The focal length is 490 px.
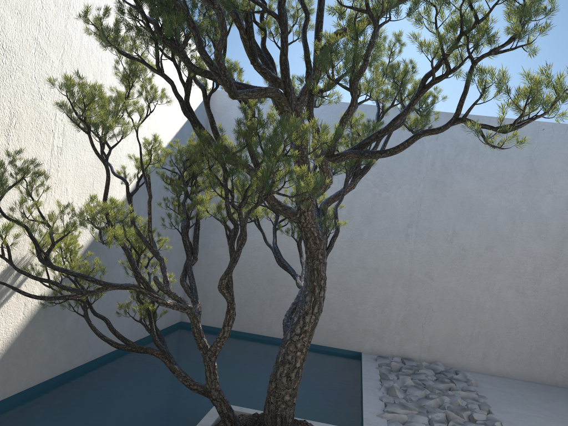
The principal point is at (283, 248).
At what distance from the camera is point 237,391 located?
3771 mm

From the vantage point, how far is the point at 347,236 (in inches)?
217

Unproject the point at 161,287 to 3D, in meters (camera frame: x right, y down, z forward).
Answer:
(-0.67, 0.21, 2.68)

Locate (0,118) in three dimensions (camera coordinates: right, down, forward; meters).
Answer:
(-1.49, -0.69, 2.59)

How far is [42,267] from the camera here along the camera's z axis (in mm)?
2839

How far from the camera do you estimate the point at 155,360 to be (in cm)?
430

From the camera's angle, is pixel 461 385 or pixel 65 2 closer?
pixel 65 2

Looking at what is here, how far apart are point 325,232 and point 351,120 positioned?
74 centimetres

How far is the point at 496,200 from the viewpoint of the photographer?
527cm

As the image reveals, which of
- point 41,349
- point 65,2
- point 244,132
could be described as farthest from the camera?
point 41,349

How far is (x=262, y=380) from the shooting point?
13.6ft

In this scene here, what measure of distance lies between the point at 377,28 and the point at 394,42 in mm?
1619

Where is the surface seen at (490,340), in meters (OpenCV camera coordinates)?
(2.23, 0.99, 5.30)

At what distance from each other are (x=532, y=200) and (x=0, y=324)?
499 cm

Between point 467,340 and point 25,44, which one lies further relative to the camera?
point 467,340

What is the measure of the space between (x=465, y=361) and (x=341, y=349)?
1.34m

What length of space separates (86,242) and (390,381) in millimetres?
2823

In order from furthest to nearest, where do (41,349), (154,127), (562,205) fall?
(562,205), (154,127), (41,349)

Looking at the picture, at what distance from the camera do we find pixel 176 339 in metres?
5.14

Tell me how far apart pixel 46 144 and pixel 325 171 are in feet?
5.81

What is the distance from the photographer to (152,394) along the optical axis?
3.48 meters

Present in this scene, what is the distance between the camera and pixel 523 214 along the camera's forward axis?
206 inches

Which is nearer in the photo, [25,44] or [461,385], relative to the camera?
[25,44]
